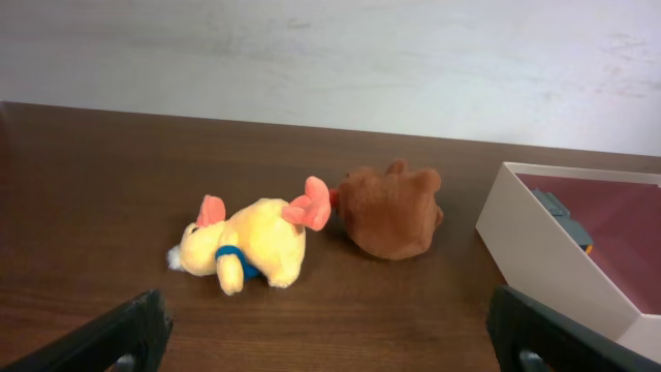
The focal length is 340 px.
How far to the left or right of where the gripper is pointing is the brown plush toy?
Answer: Right by 5.1 cm
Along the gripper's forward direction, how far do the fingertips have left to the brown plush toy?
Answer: 21.7 cm
